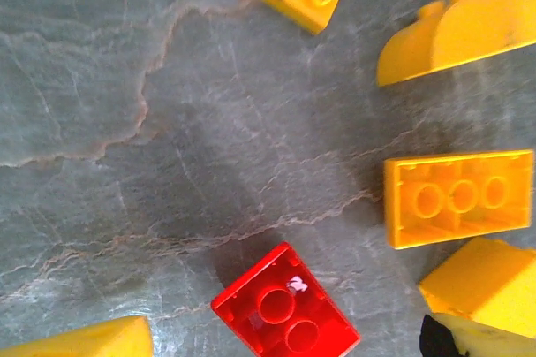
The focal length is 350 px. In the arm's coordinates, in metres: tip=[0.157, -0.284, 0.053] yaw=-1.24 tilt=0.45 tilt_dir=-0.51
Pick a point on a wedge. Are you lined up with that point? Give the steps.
Wedge: pixel (489, 287)
Going straight down, the gripper lands at: (258, 297)
Gap right in the picture ~ 0.090 m
Gap up in the picture ~ -0.007 m (as if seen from straight overhead; perspective puts the point's pixel above the landing spot)
Picture right, in the arm's axes = (cos(yaw), sin(yaw)) = (cos(-1.24), sin(-1.24)) = (0.325, -0.946)
Picture up, in the arm's axes = (-sin(yaw), cos(yaw)) = (0.946, 0.325)
Move = gap right * picture right + gap up * picture up = 0.090 * (0.325, -0.946) + (-0.007) * (0.946, 0.325) = (0.023, -0.087) m
New position = tip + move = (0.157, -0.284) + (0.023, -0.087) = (0.180, -0.371) m
Length of the move = sqrt(0.023**2 + (-0.087)**2) = 0.090 m
Lined up (within 0.02 m)? 0.090 >= 0.02, so no
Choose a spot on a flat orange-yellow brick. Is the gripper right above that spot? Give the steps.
Flat orange-yellow brick: pixel (458, 199)
Going straight down, the gripper lands at: (258, 297)
Gap right in the picture ~ 0.082 m
Gap up in the picture ~ 0.028 m
Picture right, in the arm's axes = (cos(yaw), sin(yaw)) = (cos(-1.24), sin(-1.24)) = (0.325, -0.946)
Picture up, in the arm's axes = (-sin(yaw), cos(yaw)) = (0.946, 0.325)
Move = gap right * picture right + gap up * picture up = 0.082 * (0.325, -0.946) + 0.028 * (0.946, 0.325) = (0.053, -0.068) m
New position = tip + move = (0.157, -0.284) + (0.053, -0.068) = (0.210, -0.352) m
Length of the move = sqrt(0.053**2 + (-0.068)**2) = 0.086 m
Lined up (within 0.02 m)? 0.086 >= 0.02, so no
